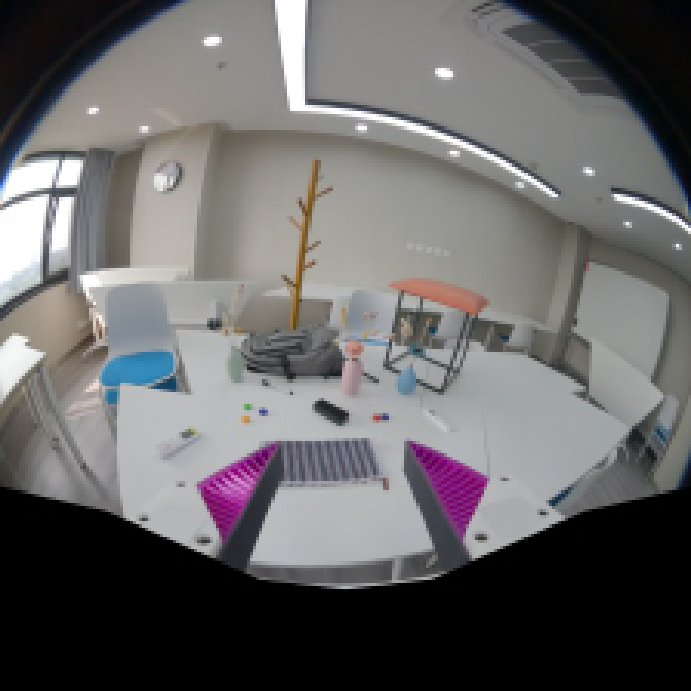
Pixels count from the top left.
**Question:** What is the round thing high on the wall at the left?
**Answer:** A wall clock

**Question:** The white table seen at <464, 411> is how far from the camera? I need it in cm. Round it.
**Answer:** The estimated depth of the white table seen at <464, 411> from the camera is 108 centimetres.

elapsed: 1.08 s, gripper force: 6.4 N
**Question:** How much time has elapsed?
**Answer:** The elapsed time is 1.08 s.

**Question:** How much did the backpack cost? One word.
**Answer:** Unknown

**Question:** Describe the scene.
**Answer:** A bright meeting room has white tables, chairs and a whiteboard, with a window on the left. On the main table are a backpack, bottles, a striped cloth and various small items. Two magenta gripper fingers reach in from the bottom.

